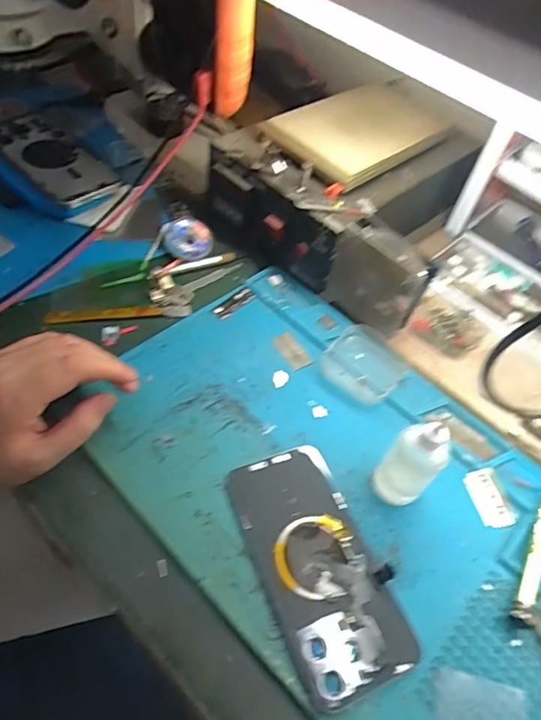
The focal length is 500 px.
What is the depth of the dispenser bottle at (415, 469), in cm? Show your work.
Edges: (444, 425), (380, 499)
True size across the line of sight ≈ 6.7 cm
Size in the image = sqrt((444 - 380)^2 + (499 - 425)^2) = 98 px
Depth = focal length * true size / size in the image = 500 * 6.7 / 98 = 34.2 cm
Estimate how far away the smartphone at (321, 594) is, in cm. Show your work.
Edges: (277, 454), (373, 688)
True size across the line of sight ≈ 16.7 cm
Size in the image = sqrt((373 - 277)^2 + (688 - 454)^2) = 253 px
Depth = focal length * true size / size in the image = 500 * 16.7 / 253 = 33.0 cm
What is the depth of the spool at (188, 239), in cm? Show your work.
Edges: (162, 239), (213, 239)
True size across the line of sight ≈ 5.1 cm
Size in the image = 213 - 162 = 51 px
Depth = focal length * true size / size in the image = 500 * 5.1 / 51 = 50.0 cm
